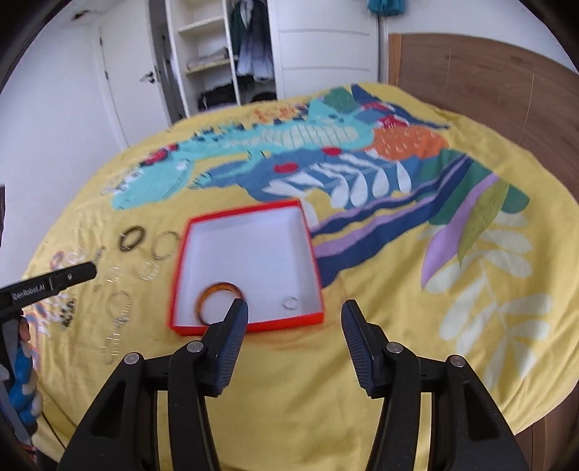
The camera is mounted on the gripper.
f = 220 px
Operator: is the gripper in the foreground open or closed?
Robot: it's open
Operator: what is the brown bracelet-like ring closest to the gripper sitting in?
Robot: the white tray with the red rim
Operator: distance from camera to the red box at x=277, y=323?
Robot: 25.1cm
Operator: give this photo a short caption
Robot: robot gripper over bracelets and a tray on a bed
